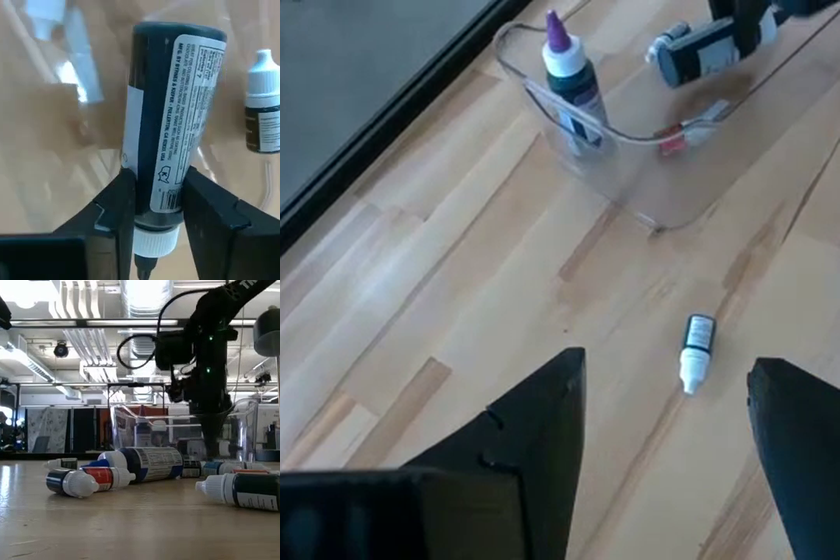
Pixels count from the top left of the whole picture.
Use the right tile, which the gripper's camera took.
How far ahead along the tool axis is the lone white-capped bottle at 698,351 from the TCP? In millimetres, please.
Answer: 180 mm.
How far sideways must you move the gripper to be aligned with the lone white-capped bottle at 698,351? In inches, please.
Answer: Right 1.3 in.
